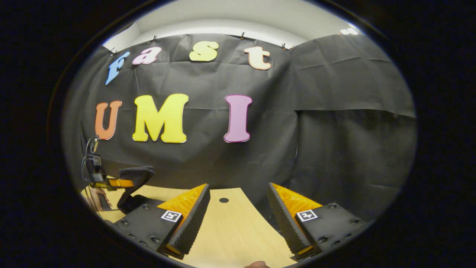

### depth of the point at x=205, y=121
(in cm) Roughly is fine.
64 cm

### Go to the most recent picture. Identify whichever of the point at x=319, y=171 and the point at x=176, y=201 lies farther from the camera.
the point at x=319, y=171

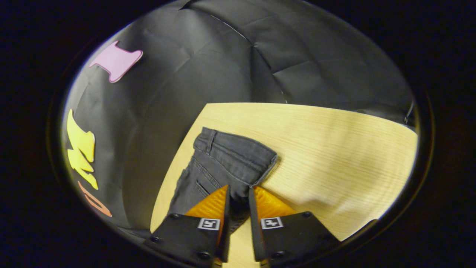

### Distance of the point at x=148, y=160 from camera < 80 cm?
yes

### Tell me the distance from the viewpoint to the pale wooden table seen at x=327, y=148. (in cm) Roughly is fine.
10 cm

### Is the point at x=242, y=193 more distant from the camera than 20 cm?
no

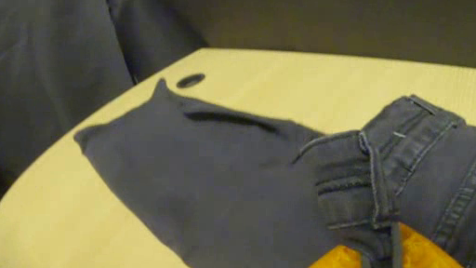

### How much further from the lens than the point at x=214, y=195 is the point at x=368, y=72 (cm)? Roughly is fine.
12 cm

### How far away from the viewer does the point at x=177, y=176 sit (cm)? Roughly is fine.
31 cm

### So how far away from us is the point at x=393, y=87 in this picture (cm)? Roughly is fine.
34 cm

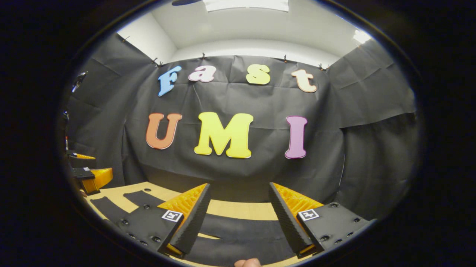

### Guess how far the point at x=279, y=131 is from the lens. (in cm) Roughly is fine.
73 cm

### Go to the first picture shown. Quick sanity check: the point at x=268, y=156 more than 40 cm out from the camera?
yes

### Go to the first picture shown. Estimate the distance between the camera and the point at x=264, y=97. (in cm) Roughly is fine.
74 cm

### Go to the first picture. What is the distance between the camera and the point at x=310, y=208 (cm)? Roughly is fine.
7 cm

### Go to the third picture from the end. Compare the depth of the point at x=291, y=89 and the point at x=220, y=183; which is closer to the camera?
the point at x=220, y=183

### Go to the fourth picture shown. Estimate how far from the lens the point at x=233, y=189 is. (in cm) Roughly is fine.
69 cm

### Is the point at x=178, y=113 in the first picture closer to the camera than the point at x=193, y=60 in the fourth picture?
yes

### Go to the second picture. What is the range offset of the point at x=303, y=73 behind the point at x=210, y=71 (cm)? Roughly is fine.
8 cm

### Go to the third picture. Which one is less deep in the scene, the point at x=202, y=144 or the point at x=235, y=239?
the point at x=235, y=239

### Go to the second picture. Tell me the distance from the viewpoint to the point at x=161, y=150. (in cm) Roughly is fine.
41 cm

